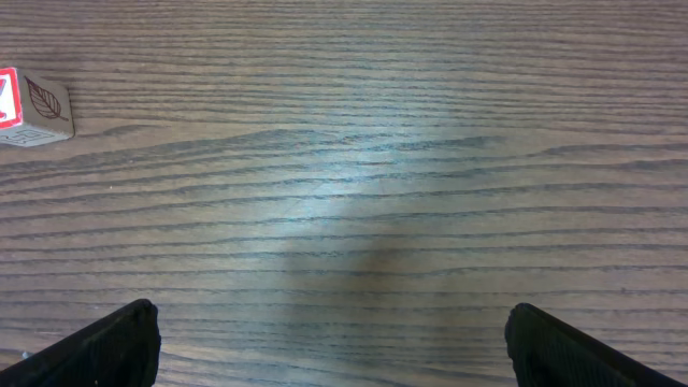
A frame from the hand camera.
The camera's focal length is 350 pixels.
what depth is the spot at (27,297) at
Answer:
around 0.194 m
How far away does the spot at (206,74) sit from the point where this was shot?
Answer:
around 0.192 m
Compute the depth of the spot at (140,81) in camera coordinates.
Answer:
around 0.195 m
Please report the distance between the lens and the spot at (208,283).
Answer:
around 0.187 m
